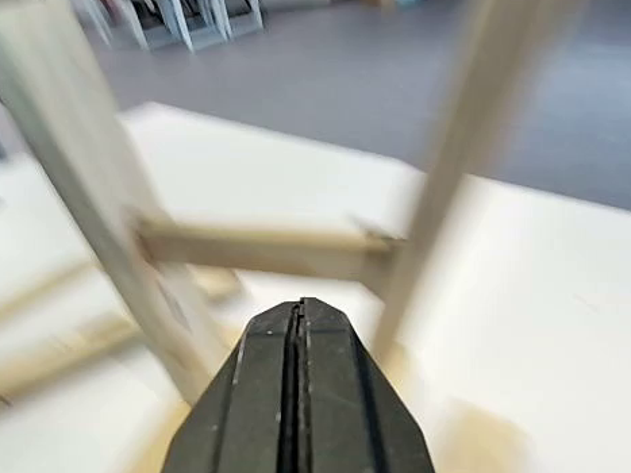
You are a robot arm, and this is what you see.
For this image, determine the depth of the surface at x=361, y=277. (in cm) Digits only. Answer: 15.6
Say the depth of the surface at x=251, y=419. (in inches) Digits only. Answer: 2.3
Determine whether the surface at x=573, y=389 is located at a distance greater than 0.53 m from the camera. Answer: no
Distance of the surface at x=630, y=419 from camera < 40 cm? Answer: yes
